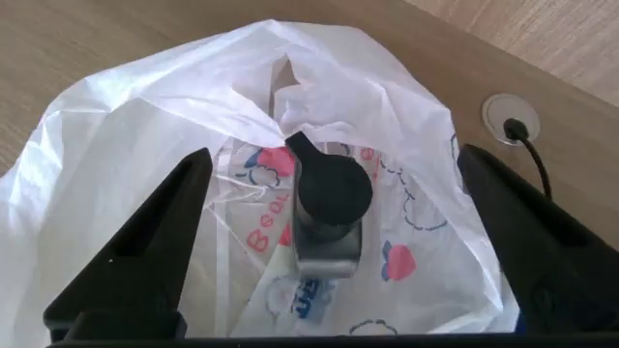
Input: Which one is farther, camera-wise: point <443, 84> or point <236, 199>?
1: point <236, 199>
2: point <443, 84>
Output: 2
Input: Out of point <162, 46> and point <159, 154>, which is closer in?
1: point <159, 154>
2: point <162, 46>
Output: 1
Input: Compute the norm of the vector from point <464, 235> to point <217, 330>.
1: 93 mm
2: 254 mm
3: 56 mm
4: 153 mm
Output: 4
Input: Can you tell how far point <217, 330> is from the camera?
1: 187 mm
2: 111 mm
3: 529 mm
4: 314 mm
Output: 1
